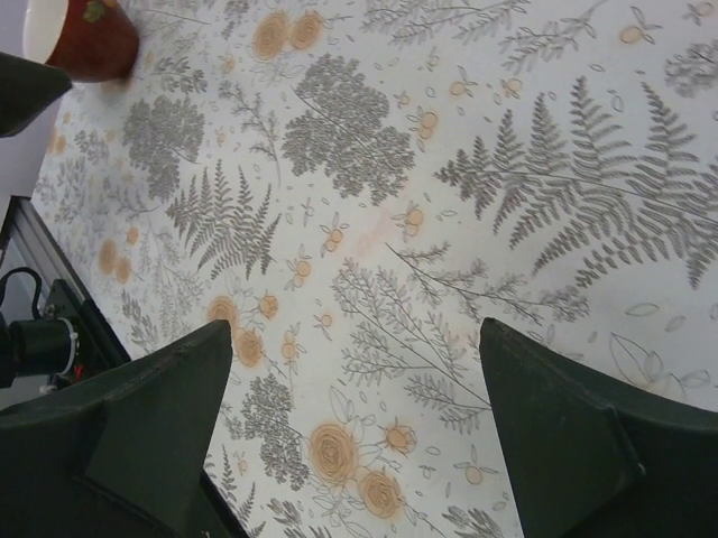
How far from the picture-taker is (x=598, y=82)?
216 mm

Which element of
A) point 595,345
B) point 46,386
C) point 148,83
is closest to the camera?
point 595,345

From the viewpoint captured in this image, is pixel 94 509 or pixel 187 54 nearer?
pixel 94 509

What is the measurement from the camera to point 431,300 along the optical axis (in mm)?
259

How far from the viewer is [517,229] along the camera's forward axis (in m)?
0.233

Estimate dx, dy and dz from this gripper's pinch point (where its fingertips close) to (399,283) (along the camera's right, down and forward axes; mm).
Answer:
(26, -14, 123)

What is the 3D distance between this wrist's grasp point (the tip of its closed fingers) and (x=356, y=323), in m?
0.141

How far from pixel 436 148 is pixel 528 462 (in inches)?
7.85

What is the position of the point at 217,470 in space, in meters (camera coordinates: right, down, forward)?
(-0.116, 0.161, 0.358)

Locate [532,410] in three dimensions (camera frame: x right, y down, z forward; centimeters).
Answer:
(4.1, 3.2, 10.4)

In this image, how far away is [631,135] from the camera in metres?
0.206

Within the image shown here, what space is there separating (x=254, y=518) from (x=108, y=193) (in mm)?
388

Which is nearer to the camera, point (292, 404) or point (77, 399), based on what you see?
point (77, 399)

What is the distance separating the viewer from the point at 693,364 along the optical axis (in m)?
0.186

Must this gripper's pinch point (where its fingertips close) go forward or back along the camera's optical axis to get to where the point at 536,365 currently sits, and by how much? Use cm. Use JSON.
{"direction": "back", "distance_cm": 4.8}

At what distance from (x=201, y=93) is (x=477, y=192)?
295mm

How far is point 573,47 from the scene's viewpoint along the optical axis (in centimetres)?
22.3

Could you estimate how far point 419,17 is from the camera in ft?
0.913

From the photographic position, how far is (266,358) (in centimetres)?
33.4

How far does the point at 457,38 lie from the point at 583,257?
150mm

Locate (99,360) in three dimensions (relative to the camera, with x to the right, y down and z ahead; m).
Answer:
(-0.284, 0.094, 0.477)

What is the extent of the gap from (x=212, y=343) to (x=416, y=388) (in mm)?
160

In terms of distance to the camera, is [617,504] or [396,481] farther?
[396,481]

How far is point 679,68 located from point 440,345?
176 millimetres

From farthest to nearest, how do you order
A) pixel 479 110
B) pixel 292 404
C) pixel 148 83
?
pixel 148 83 > pixel 292 404 > pixel 479 110

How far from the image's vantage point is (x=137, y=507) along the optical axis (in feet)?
0.282

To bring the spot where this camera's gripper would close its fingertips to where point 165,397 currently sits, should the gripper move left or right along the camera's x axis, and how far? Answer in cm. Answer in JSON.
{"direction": "left", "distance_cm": 4.2}
